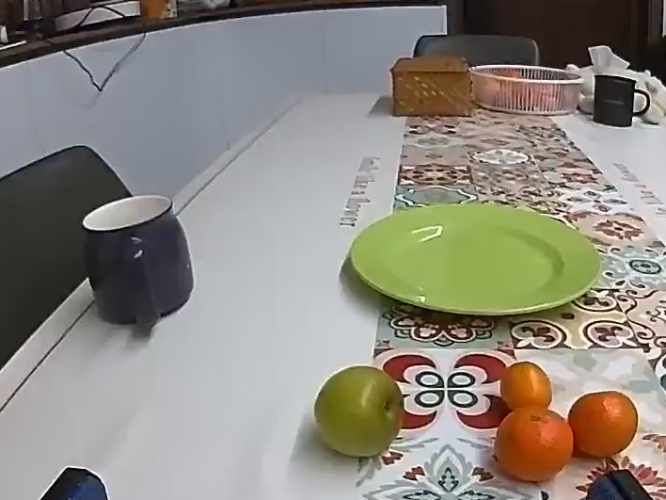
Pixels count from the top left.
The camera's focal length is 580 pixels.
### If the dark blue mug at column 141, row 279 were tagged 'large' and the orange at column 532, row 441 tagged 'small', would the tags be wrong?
No.

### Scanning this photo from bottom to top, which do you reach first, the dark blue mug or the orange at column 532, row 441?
The orange.

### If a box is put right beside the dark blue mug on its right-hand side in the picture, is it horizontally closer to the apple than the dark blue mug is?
Yes.

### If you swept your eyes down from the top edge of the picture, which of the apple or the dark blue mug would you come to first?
The dark blue mug.

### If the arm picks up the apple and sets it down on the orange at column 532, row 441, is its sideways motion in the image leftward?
No.

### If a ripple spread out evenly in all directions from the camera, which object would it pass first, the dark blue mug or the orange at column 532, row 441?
The orange.

